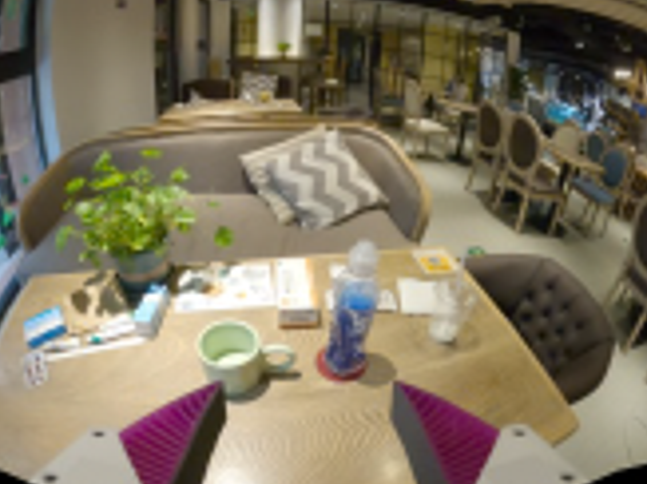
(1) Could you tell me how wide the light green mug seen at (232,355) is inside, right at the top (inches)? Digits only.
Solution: 3.6
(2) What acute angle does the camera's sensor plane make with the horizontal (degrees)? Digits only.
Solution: 58
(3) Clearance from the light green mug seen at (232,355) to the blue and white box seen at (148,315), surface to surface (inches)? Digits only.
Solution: 5.2
